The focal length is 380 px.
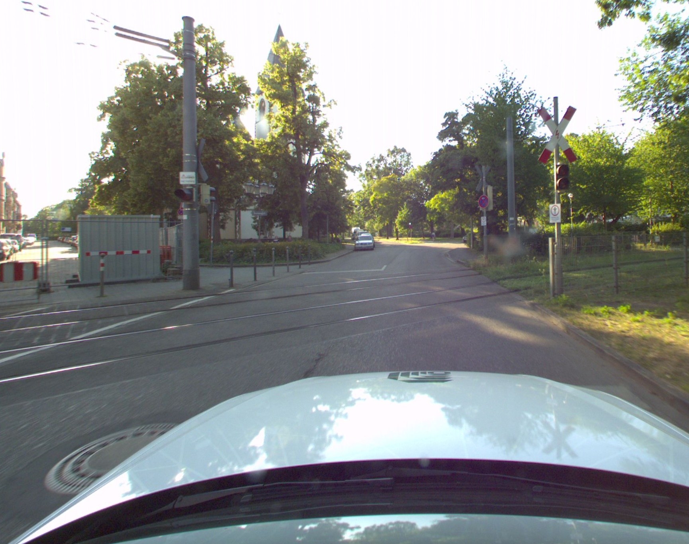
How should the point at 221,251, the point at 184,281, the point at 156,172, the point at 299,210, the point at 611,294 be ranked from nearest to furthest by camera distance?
1. the point at 611,294
2. the point at 184,281
3. the point at 221,251
4. the point at 156,172
5. the point at 299,210

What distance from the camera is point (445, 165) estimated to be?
81.0 feet

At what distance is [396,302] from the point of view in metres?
8.11

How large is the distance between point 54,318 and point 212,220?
52.2 meters

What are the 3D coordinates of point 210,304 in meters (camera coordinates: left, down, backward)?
(2.77, 0.63, -9.08)

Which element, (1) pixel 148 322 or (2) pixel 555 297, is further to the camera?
(1) pixel 148 322

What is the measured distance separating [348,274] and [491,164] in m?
10.5

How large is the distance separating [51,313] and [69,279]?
8.39 metres

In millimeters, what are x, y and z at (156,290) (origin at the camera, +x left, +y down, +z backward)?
(4982, 416, -11831)

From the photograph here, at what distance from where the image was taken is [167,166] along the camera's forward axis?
26.8m

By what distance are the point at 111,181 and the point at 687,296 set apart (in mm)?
51554

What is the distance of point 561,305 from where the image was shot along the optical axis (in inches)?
255

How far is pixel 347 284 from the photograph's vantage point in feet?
37.6

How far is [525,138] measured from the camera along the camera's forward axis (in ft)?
55.0

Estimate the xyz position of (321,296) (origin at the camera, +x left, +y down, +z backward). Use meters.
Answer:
(0.47, 0.54, -9.51)

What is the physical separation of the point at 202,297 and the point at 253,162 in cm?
2058

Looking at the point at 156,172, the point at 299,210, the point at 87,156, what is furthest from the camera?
the point at 87,156

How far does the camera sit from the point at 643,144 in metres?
26.5

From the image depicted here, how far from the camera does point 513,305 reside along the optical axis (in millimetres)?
7160

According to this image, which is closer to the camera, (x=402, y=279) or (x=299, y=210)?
(x=402, y=279)

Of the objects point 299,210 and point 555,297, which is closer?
point 555,297

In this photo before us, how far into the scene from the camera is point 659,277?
371 inches

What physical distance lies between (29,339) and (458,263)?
48.0 ft
